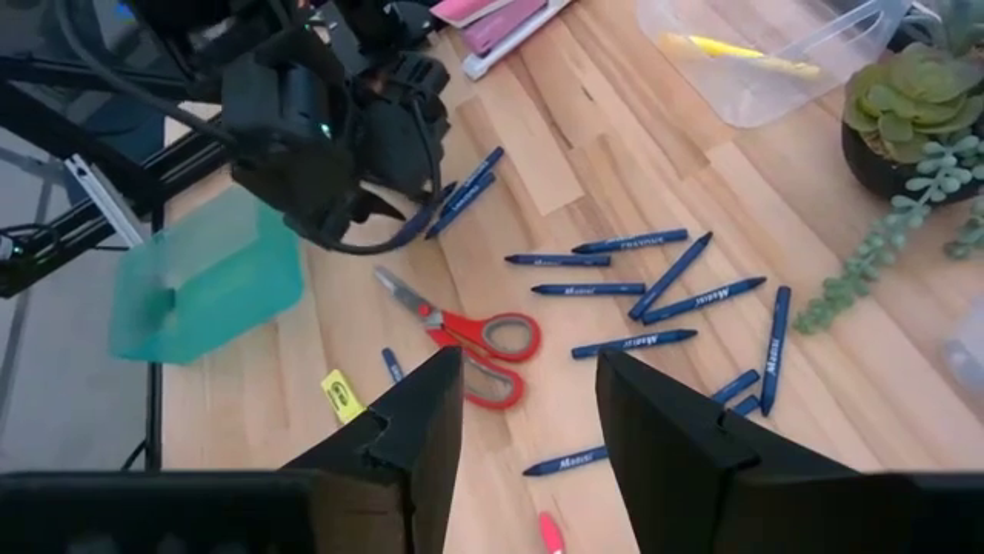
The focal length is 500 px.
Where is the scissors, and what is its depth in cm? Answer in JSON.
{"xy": [452, 330], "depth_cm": 40.9}
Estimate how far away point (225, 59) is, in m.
0.272
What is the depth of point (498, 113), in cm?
49.9
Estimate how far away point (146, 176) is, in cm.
61.7
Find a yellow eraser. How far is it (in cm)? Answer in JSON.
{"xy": [335, 387], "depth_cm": 42.8}
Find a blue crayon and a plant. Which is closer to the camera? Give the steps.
Blue crayon: at (681, 263), depth ≈ 36.5 cm
Plant: at (910, 102), depth ≈ 28.2 cm
Comparison: 28.2 < 36.5
Closer to the camera: plant
